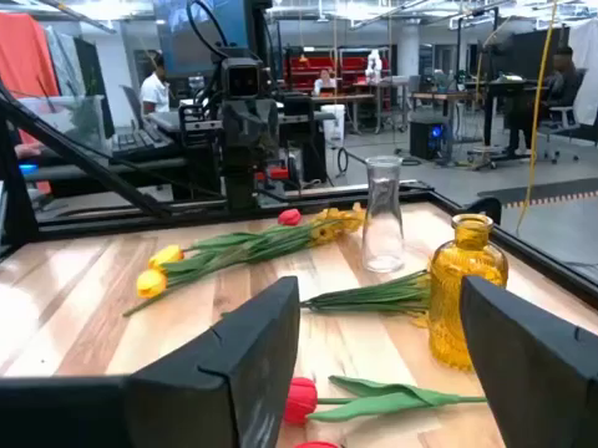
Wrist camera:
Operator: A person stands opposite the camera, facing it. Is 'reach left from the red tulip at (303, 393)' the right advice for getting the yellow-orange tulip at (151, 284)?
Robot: no
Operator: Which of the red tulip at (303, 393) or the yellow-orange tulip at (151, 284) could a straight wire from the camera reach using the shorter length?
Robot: the red tulip
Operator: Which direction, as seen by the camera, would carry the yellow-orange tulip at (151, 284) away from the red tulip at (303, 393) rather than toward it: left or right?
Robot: left
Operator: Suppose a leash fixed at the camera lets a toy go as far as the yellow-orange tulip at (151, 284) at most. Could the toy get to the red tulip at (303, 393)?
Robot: yes
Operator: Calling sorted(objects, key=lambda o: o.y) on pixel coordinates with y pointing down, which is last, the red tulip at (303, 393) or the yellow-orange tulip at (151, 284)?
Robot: the red tulip
